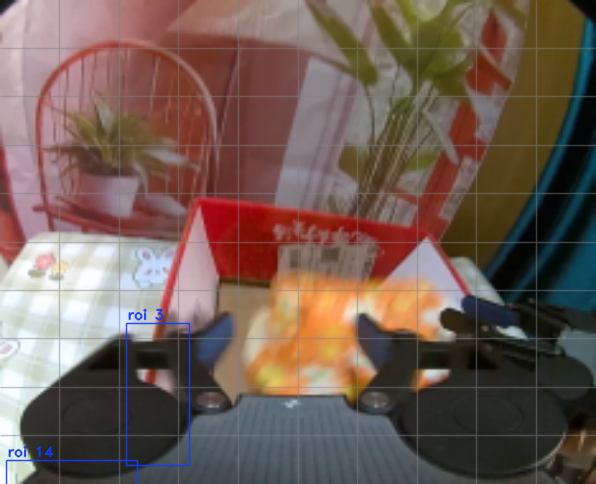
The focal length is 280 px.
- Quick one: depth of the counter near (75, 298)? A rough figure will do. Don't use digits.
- Eleven inches.
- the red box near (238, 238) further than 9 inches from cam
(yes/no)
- Yes.
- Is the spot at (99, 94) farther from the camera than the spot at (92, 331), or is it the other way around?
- The spot at (99, 94).
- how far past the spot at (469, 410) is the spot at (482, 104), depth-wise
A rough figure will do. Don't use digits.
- Thirteen inches.
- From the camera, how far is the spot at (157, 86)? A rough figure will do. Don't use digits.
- Fourteen inches.
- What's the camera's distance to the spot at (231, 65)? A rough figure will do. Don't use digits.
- Thirteen inches.
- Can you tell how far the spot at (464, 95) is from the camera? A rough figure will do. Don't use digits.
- Fifteen inches.
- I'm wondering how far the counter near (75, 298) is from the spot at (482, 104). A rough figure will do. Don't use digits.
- Twenty-nine inches.
